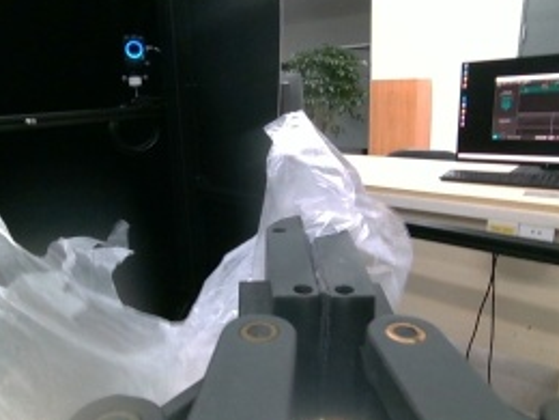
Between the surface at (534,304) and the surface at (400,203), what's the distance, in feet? 1.6 ft.
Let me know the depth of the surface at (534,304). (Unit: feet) 4.6 ft.
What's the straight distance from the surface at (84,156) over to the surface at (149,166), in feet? 0.8 ft.
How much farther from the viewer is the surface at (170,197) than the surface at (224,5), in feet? 0.9 ft.
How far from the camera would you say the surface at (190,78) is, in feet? 5.2 ft.
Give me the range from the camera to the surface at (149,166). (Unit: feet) 5.6 ft.
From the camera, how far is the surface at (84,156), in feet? 5.0 ft.
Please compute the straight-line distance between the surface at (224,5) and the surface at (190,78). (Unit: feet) 0.9 ft.
